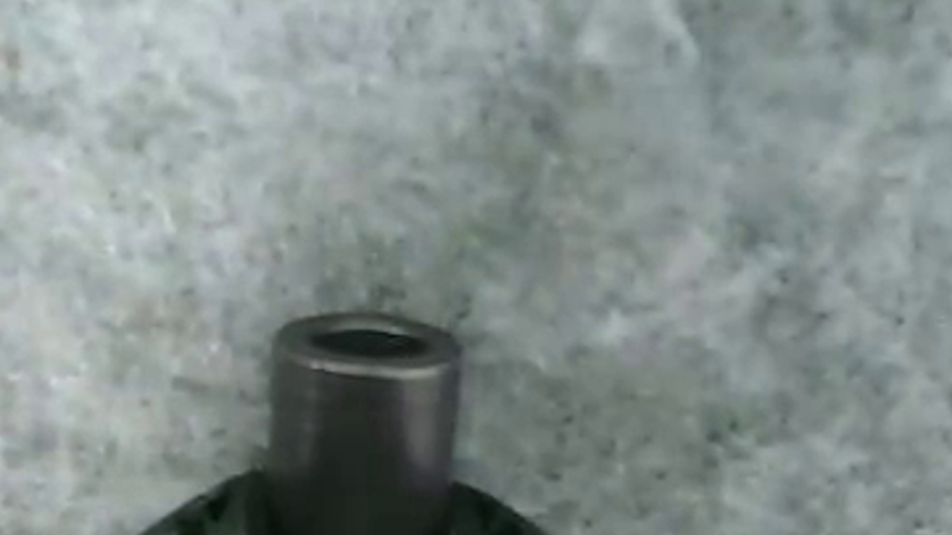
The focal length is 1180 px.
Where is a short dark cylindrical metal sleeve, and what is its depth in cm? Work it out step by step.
Position in the image: (365, 399)
Edges: (270, 501), (446, 510)
Apparent size = √((446 − 270)² + (510 − 501)²) = 176 px
True size ≈ 1.8 cm
Depth = focal length × true size ÷ apparent size = 1180 × 1.8 ÷ 176 = 12.1 cm
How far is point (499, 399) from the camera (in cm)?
12.8
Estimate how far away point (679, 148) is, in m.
0.122
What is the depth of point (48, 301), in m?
0.126
